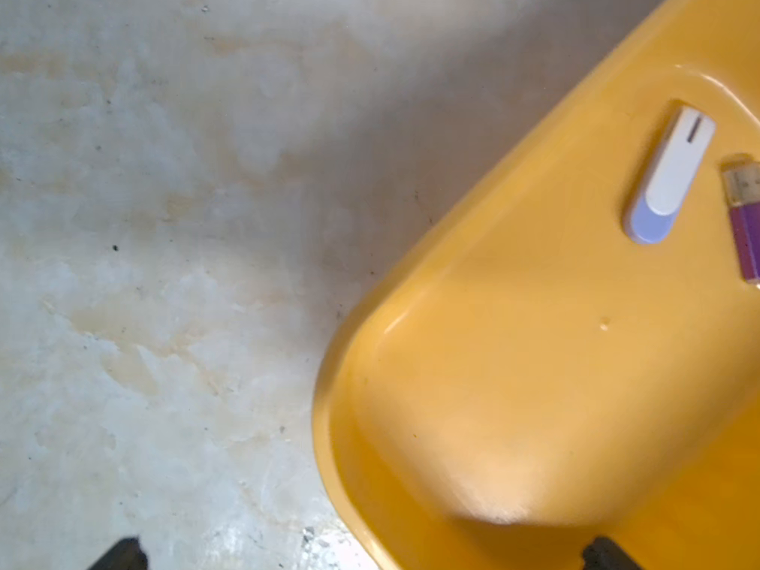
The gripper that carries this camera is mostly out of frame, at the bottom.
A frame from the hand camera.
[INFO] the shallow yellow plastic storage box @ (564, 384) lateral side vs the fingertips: Right
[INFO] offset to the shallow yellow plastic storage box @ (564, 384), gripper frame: Right: 8.3 cm, down: 5.4 cm, forward: 11.7 cm
